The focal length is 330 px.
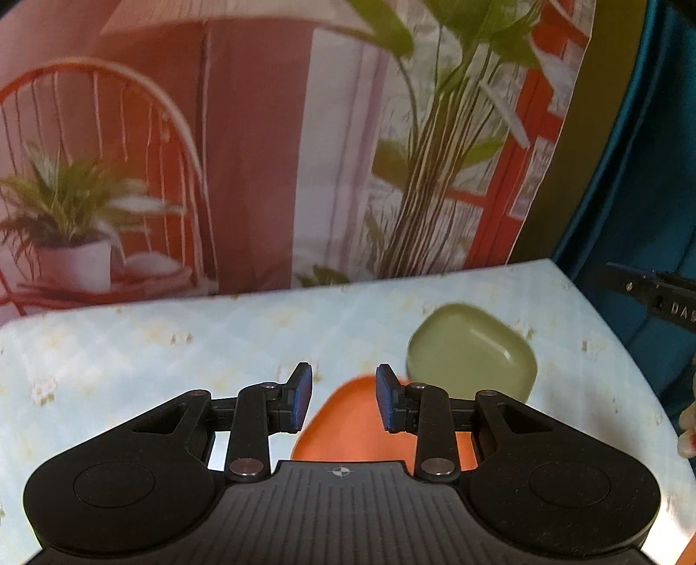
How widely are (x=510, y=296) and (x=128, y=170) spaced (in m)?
0.557

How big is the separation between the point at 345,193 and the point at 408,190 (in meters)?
0.086

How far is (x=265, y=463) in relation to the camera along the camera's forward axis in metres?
0.061

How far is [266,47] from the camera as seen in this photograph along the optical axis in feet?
0.825

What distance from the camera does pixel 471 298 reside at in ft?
1.471

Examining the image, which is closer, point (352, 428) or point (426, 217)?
point (352, 428)

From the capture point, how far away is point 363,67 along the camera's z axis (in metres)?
0.289

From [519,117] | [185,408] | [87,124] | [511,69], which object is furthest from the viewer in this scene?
[519,117]

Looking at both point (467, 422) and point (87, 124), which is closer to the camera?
point (467, 422)

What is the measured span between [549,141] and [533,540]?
53.5 centimetres

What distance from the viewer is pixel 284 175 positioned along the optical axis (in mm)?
369

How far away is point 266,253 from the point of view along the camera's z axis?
44.9cm

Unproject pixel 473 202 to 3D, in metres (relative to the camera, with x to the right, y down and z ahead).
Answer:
(0.199, -0.137, 0.447)

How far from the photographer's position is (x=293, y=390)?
106mm

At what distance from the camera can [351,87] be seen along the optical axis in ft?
0.996

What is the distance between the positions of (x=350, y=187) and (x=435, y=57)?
20.0cm

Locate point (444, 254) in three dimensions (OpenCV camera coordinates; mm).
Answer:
(166, -64, 504)

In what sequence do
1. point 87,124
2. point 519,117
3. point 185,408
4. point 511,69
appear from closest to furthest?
point 185,408, point 87,124, point 511,69, point 519,117

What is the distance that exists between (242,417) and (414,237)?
1.444 ft

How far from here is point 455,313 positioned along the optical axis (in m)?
0.383

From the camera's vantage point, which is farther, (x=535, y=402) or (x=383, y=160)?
(x=383, y=160)

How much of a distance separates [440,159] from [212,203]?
0.295 meters

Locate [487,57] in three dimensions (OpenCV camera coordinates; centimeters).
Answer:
(17.9, -29.0, 29.0)
